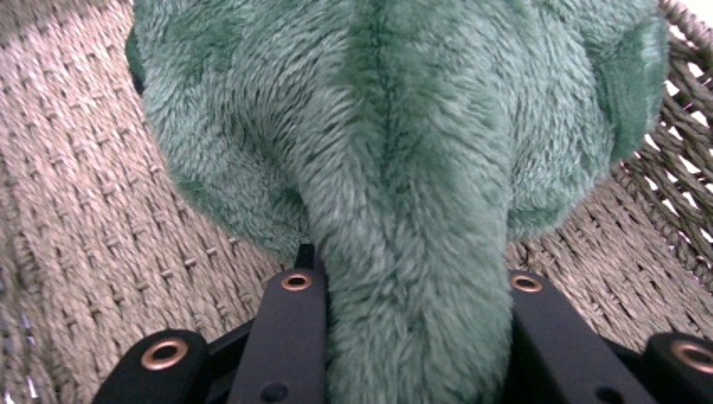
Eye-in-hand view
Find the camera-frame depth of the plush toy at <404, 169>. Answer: Depth: 6.9cm.
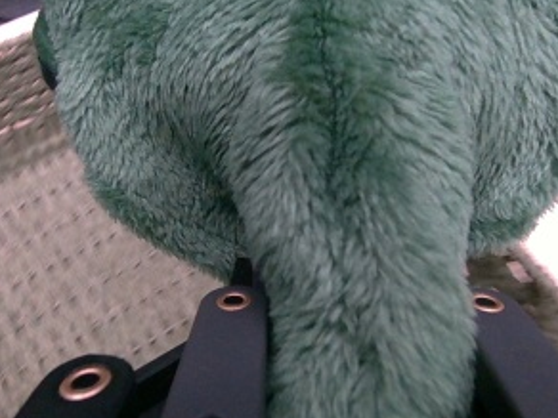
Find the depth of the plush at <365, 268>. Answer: Depth: 6.6cm.
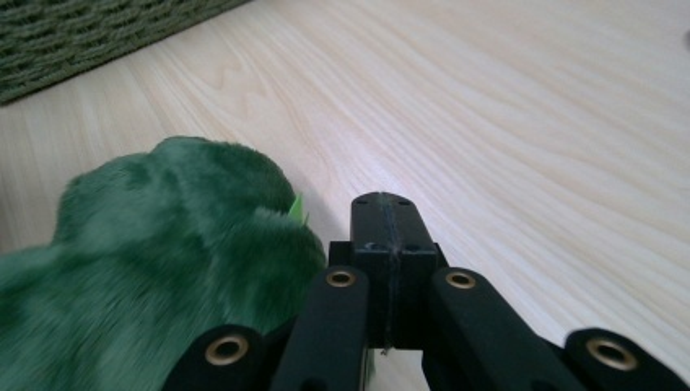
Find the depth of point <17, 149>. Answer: Depth: 25.0cm.
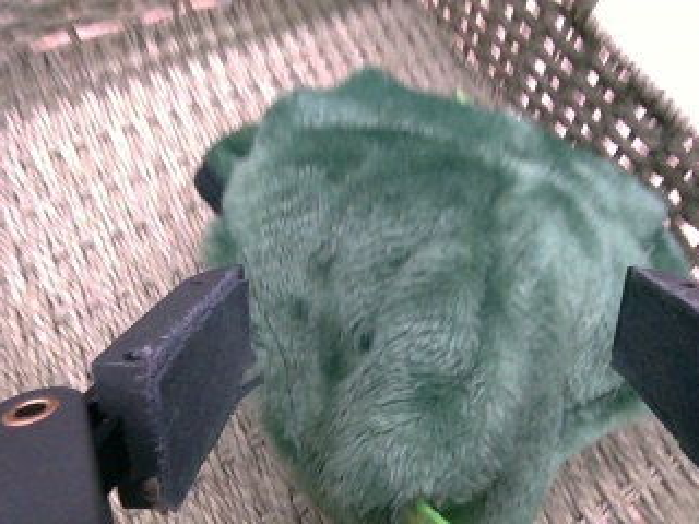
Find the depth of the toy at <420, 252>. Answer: Depth: 11.2cm.
